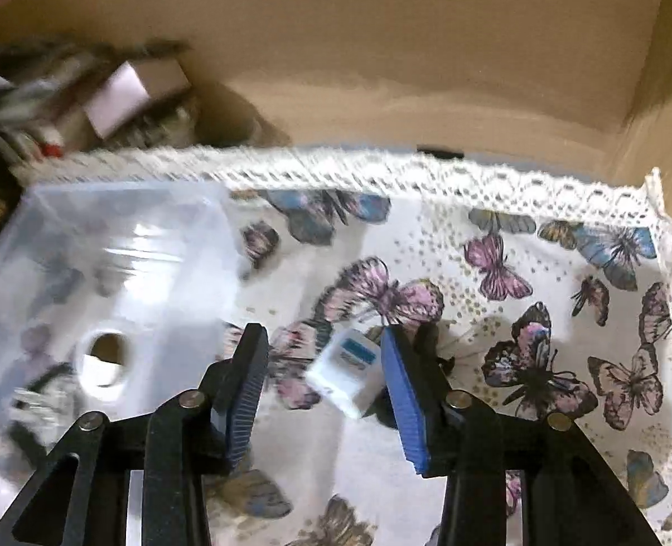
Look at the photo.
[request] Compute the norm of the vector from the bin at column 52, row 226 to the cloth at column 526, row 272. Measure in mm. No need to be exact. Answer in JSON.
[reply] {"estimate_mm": 353}
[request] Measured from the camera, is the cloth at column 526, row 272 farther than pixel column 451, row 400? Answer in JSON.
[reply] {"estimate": true}
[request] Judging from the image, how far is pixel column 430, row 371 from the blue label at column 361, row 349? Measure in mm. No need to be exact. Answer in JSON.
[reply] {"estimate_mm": 61}
